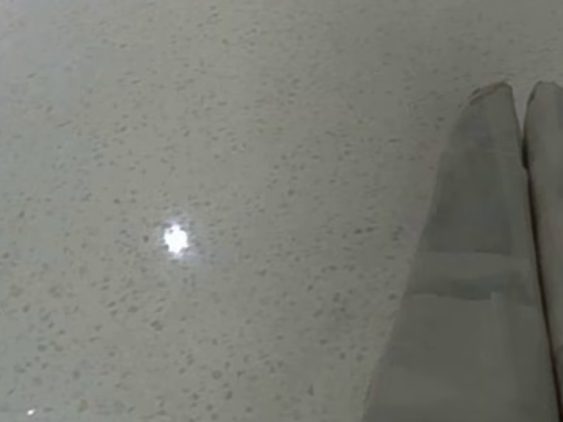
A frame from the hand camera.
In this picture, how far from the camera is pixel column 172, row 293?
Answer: 42.2 cm
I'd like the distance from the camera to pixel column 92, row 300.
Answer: 42.7 cm
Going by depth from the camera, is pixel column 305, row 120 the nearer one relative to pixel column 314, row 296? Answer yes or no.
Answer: no
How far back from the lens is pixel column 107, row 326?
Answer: 41.5 cm
